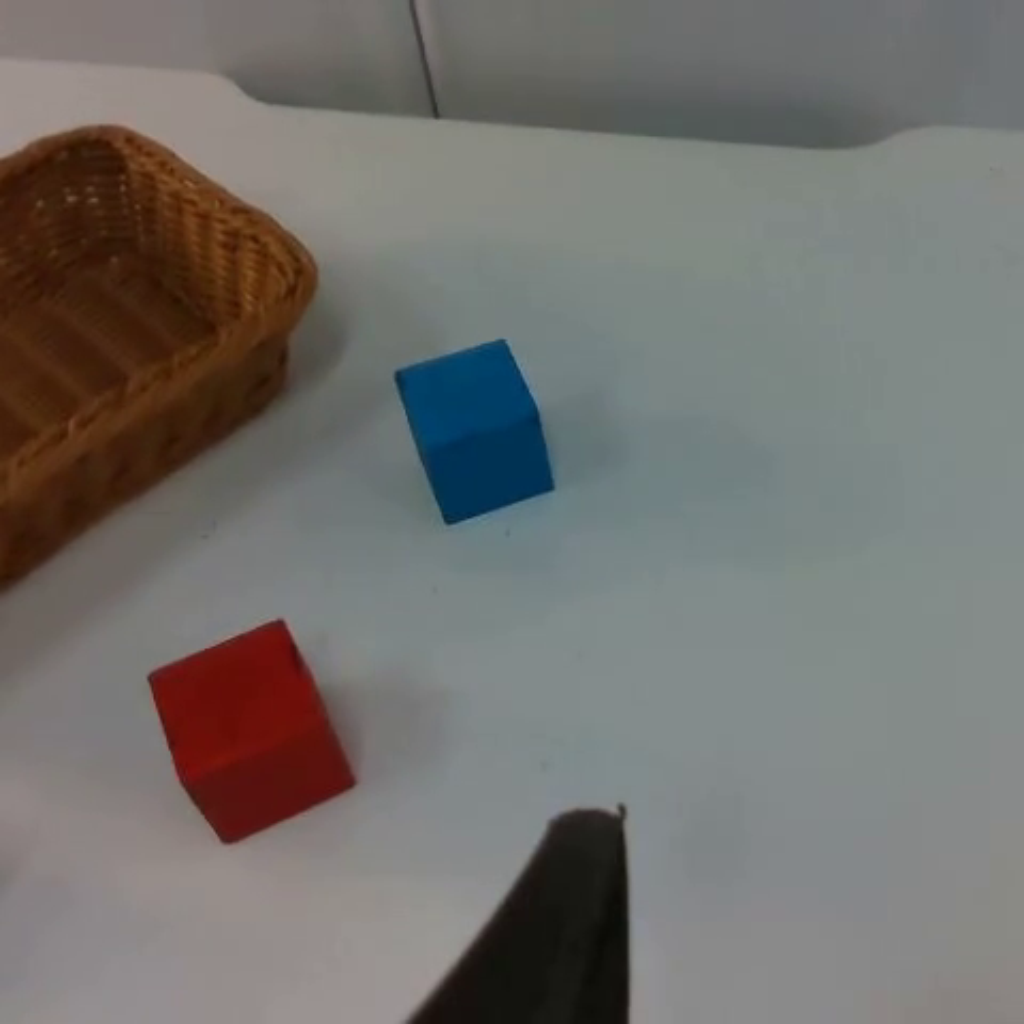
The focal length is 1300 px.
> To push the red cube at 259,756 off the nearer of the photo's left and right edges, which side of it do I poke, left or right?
right
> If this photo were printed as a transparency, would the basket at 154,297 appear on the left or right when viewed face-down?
right
